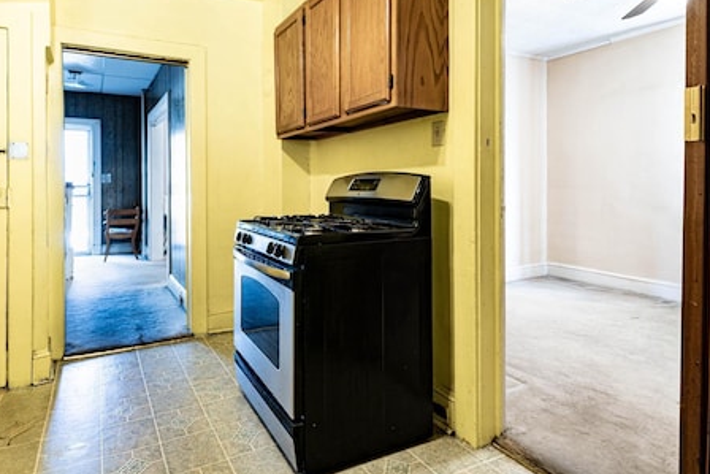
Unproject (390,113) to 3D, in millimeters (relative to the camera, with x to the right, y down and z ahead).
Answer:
(155, -599, 2024)

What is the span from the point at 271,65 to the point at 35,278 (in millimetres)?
2110

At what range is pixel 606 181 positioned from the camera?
4.96 meters

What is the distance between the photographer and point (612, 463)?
1.86 meters

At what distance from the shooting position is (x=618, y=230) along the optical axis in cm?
491

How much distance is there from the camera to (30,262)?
210 cm

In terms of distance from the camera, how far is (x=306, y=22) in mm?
2462

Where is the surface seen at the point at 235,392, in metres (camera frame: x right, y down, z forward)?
(-0.65, 0.82, 2.21)

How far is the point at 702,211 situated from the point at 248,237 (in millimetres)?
1575

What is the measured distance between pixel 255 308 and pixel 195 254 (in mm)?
1313

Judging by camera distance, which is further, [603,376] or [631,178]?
[631,178]

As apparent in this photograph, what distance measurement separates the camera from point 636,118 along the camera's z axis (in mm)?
4670

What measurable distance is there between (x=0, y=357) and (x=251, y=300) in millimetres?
1461

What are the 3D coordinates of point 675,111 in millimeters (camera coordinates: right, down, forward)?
(2969, -1205, 4375)

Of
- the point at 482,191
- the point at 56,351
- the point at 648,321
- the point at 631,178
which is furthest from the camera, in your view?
the point at 631,178

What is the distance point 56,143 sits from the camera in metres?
2.37

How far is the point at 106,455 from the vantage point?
1618 millimetres

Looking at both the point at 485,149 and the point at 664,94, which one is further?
the point at 664,94

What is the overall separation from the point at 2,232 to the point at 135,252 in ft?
15.1

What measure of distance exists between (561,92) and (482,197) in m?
4.24

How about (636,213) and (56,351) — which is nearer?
(56,351)

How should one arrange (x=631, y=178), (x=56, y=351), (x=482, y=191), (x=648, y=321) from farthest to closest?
(x=631, y=178)
(x=648, y=321)
(x=56, y=351)
(x=482, y=191)

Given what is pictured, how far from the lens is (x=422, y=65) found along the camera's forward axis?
1838 millimetres
